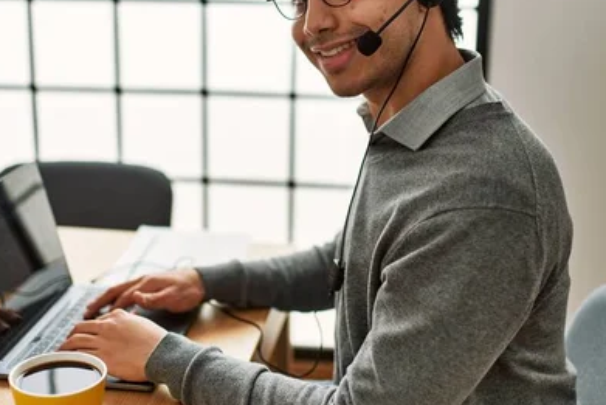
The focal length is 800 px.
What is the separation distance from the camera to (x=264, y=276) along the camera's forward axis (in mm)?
1468

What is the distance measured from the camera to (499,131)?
41.1 inches

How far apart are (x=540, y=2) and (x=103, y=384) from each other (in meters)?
1.92

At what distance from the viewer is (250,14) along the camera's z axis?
2.66 m

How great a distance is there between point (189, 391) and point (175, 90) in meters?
1.82

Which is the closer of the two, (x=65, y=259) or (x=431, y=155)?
(x=431, y=155)

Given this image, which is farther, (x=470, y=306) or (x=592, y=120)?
(x=592, y=120)

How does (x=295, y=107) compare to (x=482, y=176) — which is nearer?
(x=482, y=176)

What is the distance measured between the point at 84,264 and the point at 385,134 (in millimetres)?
775

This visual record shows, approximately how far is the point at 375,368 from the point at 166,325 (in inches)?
20.3

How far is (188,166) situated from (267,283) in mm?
1460

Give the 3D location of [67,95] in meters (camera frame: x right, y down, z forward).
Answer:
(-0.83, -0.38, 2.82)

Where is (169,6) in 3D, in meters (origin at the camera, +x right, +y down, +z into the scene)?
(-0.45, -0.66, 2.69)

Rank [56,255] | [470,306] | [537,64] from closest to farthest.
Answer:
[470,306], [56,255], [537,64]

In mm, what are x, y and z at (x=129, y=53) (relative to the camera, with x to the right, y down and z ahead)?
(-602, -516, 2755)

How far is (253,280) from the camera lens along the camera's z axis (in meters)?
1.46

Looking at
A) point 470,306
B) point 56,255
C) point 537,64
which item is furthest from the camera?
point 537,64

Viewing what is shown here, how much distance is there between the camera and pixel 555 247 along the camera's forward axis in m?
1.01

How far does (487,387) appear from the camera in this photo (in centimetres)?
106

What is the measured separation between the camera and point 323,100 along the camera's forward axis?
8.93ft

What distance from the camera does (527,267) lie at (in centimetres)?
96

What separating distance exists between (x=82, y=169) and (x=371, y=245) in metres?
1.17

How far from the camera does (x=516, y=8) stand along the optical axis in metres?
2.42
